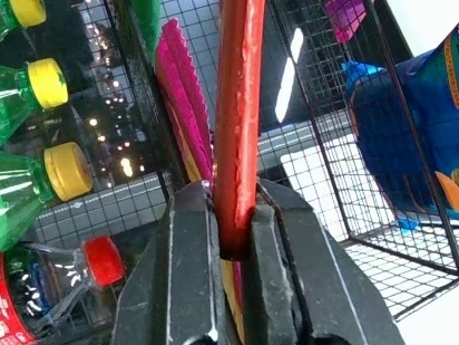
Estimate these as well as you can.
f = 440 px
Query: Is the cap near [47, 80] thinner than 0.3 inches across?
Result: no
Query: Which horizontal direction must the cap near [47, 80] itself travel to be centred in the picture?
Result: right
